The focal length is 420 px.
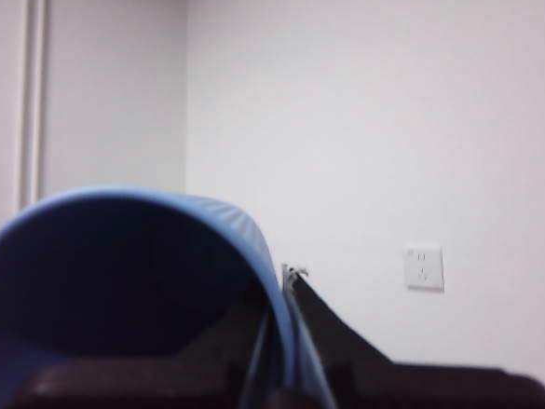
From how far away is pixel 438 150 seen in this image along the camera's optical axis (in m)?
0.94

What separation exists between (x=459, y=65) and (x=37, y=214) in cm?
98.5

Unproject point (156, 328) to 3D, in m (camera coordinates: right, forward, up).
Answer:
(-0.048, 0.176, -0.051)

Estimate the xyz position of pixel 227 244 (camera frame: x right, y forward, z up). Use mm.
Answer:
(-21, 195, -19)

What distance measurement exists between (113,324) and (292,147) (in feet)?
3.30

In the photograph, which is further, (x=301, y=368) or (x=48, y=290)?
(x=48, y=290)

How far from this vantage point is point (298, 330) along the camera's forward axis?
0.10 m

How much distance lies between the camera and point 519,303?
2.733 feet

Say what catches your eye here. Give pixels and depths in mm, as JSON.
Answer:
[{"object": "socket", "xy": [423, 268], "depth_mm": 954}]

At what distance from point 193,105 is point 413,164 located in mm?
688

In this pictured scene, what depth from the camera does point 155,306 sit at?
182mm

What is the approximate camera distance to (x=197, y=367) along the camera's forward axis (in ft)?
0.19

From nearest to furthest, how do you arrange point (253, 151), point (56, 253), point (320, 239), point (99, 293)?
point (56, 253) → point (99, 293) → point (320, 239) → point (253, 151)

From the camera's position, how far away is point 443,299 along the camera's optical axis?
3.029 feet

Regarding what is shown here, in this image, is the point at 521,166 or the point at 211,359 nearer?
the point at 211,359

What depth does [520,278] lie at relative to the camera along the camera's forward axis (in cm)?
83.8

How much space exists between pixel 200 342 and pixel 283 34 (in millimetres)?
1176

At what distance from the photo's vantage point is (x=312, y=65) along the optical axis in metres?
1.11
